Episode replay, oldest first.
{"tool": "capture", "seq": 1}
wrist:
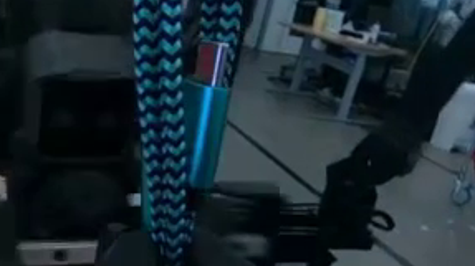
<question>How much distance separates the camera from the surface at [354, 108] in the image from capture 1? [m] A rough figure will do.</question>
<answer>5.3</answer>
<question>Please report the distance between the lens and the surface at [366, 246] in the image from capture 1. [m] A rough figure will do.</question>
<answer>0.7</answer>
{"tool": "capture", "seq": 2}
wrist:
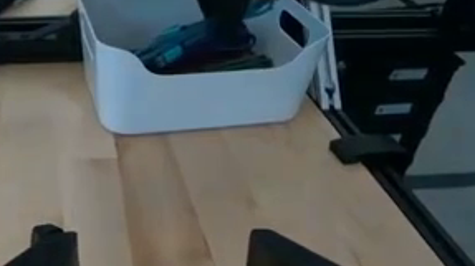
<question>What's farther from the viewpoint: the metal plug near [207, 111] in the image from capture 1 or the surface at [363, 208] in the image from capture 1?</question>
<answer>surface at [363, 208] in the image from capture 1</answer>
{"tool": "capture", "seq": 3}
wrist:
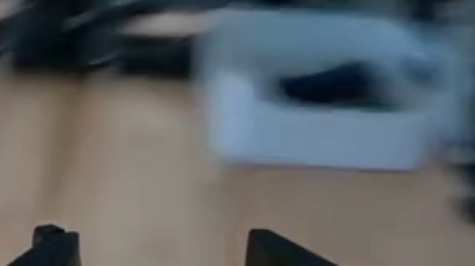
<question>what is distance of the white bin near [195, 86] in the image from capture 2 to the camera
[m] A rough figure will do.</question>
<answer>0.4</answer>
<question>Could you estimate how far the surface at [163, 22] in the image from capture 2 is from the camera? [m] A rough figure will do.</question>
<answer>0.5</answer>
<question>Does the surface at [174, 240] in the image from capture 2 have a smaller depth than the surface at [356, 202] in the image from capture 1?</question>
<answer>yes</answer>
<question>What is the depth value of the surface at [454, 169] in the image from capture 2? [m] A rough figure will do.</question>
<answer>2.0</answer>
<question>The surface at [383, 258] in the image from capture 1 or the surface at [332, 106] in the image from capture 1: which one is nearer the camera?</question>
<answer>surface at [383, 258] in the image from capture 1</answer>
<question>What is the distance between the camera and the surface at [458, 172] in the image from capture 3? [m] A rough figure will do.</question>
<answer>0.5</answer>
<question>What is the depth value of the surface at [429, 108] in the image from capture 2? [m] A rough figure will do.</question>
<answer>0.7</answer>
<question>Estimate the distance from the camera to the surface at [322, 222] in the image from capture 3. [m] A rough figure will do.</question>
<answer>0.4</answer>
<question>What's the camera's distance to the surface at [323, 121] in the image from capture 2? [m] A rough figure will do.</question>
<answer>0.5</answer>
